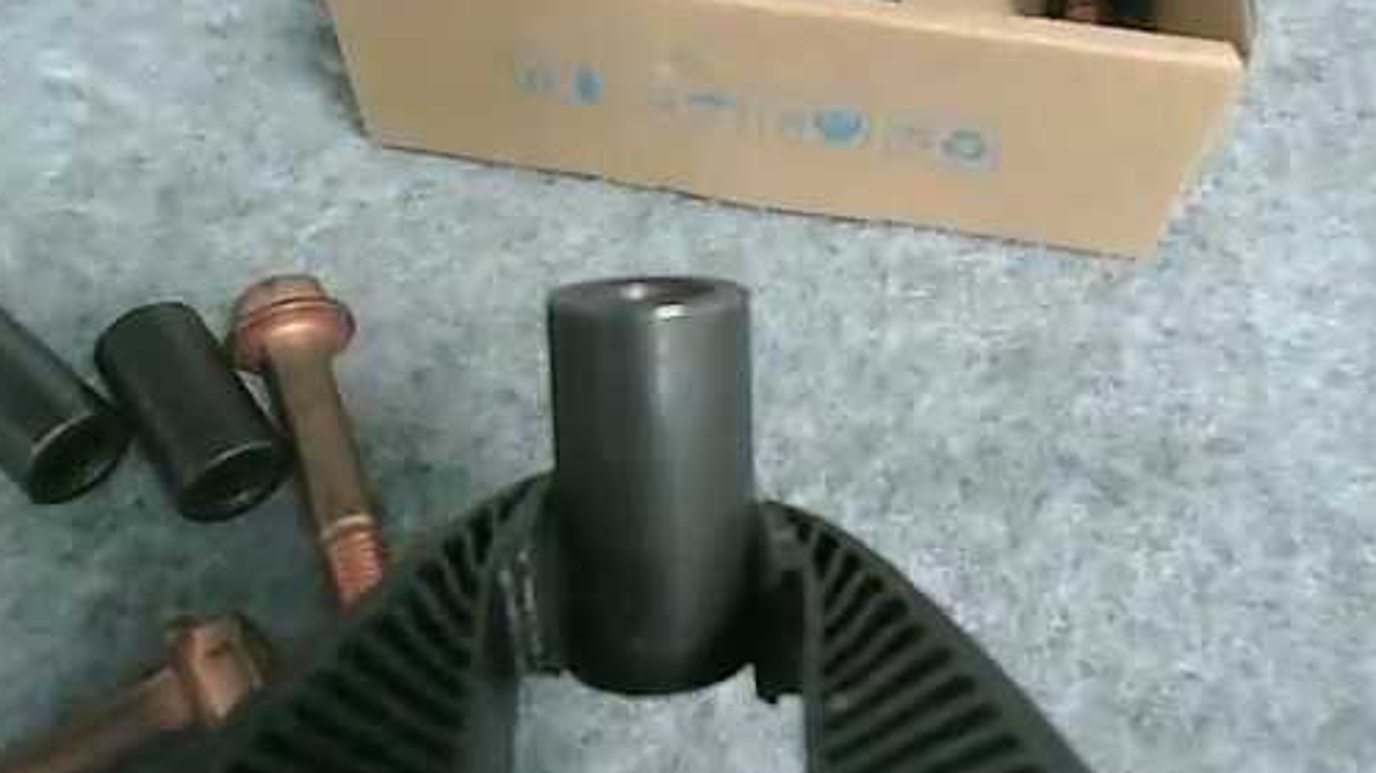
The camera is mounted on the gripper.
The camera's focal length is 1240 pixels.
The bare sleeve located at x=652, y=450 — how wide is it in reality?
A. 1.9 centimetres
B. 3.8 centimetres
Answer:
A
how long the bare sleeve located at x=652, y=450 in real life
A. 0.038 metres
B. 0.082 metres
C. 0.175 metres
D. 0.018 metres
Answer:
A
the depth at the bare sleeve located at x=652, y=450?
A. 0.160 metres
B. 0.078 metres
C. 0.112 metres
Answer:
C
